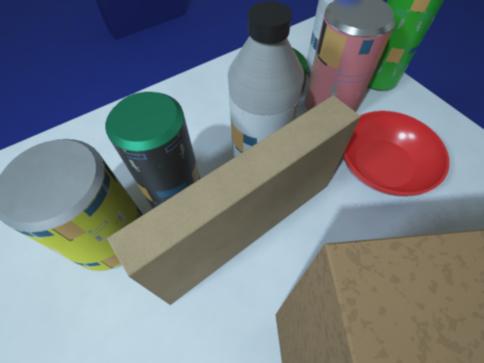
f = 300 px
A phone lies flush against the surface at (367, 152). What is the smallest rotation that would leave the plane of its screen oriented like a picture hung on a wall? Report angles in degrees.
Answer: 90
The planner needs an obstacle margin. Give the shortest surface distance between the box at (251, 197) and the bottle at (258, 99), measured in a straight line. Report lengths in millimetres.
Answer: 17
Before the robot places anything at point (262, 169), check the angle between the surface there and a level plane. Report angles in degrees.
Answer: 0
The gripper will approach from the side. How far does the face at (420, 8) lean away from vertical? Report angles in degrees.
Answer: 0
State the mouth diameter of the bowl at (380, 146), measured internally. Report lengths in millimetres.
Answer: 102
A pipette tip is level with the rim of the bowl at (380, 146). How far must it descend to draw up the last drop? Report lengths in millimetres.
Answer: 25
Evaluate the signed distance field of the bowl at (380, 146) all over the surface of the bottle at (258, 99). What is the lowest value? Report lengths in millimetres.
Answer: 53
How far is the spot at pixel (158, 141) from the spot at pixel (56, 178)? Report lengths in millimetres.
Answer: 78
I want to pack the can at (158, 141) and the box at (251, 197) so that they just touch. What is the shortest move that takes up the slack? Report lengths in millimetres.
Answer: 25
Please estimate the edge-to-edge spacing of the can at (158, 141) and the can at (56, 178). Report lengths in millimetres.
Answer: 12
